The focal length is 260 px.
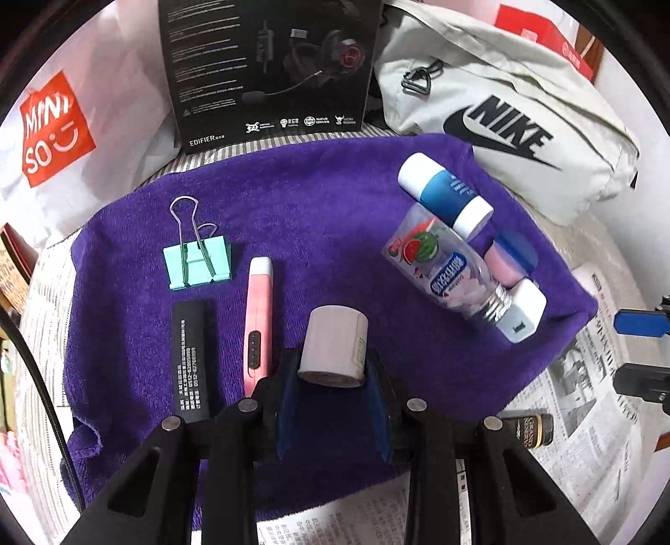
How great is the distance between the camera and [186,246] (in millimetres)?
133

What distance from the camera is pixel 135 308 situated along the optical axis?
13.1 centimetres

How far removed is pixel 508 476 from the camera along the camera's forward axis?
0.136 ft

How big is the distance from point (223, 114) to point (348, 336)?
249mm

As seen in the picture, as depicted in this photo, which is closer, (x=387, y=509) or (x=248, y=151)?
(x=387, y=509)

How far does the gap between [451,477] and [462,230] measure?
160 mm

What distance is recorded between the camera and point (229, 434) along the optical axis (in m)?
0.061

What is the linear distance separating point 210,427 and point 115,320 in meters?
0.114

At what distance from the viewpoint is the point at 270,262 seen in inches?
5.53

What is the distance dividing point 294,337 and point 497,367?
4.84 inches

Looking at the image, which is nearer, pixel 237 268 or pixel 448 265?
pixel 448 265

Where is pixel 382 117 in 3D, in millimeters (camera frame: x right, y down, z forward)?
(67, -230, 279)

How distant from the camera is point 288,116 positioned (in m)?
0.228

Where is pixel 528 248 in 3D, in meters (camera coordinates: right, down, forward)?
(0.136, -0.029, 0.137)

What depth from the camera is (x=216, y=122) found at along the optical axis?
205mm

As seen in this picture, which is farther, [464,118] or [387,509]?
[464,118]

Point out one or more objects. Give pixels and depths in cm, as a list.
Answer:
- white charger plug (524, 312): 12.1 cm
- mint binder clip (197, 264): 13.8 cm
- black bar (189, 361): 11.1 cm
- small white paper roll (335, 346): 10.6 cm
- blue-and-white tube (444, 195): 16.3 cm
- purple towel (318, 201): 18.5 cm

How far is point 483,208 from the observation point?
0.493ft
